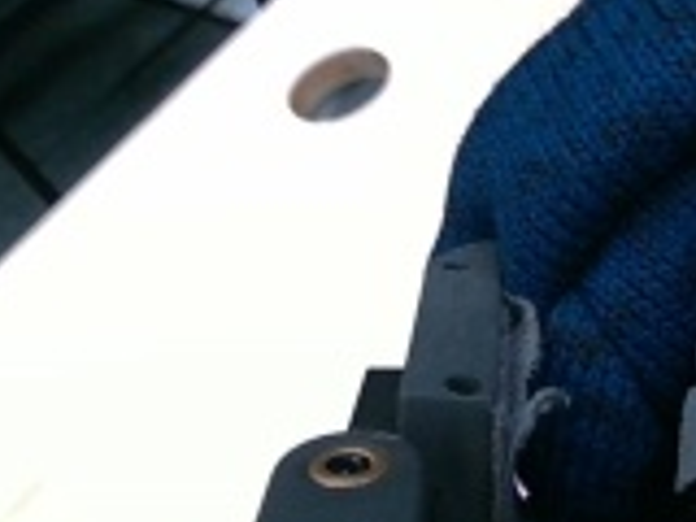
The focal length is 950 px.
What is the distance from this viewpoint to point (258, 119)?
45.7 centimetres

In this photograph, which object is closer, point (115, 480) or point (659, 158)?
point (659, 158)

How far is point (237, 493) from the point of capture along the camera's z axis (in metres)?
0.327

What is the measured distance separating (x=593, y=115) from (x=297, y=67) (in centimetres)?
39.0

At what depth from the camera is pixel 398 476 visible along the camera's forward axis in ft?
0.233

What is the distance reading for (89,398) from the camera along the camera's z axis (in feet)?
1.254

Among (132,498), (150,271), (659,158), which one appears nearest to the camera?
(659,158)

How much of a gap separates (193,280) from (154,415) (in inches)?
2.48

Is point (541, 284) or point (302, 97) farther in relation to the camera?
point (302, 97)

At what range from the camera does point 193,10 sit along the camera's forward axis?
1.877m

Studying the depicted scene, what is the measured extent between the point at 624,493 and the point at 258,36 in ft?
1.446

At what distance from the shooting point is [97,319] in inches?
16.11

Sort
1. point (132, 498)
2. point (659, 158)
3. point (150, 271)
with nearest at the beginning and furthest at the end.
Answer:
point (659, 158) → point (132, 498) → point (150, 271)

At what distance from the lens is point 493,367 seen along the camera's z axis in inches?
3.15

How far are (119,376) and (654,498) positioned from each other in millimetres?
318

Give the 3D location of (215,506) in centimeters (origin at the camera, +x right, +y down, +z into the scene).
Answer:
(-4.2, 8.2, 32.7)

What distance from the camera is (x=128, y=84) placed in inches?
70.88

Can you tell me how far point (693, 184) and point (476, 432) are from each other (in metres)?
0.035

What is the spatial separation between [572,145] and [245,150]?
14.22 inches

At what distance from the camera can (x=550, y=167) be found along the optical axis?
0.094 metres

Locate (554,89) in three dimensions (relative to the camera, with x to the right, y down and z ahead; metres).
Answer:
(0.022, -0.018, 0.097)

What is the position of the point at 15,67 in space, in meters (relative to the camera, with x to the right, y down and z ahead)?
(-0.628, -0.375, 1.980)
